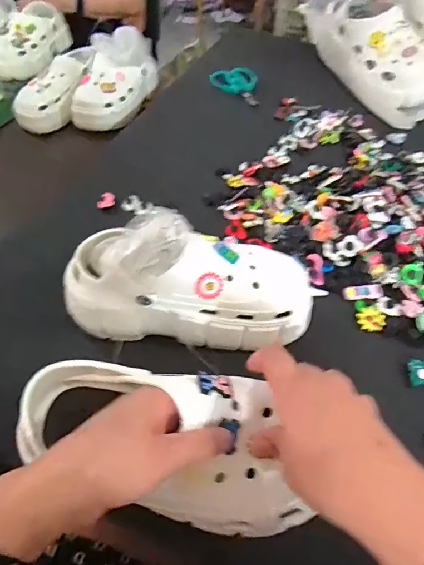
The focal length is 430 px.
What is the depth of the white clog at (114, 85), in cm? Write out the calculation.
Edge pixels: (116, 28), (115, 129)
Actual span ≈ 21.9 cm
Span in the image = √((116 - 115)² + (129 - 28)²) = 101 px
Depth = focal length × actual span / span in the image = 430 × 21.9 / 101 = 93.2 cm
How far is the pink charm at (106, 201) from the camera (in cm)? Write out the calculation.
Edge pixels: (97, 202), (115, 202)
Actual span ≈ 2.7 cm
Span in the image = 115 - 97 = 18 px
Depth = focal length × actual span / span in the image = 430 × 2.7 / 18 = 64.5 cm
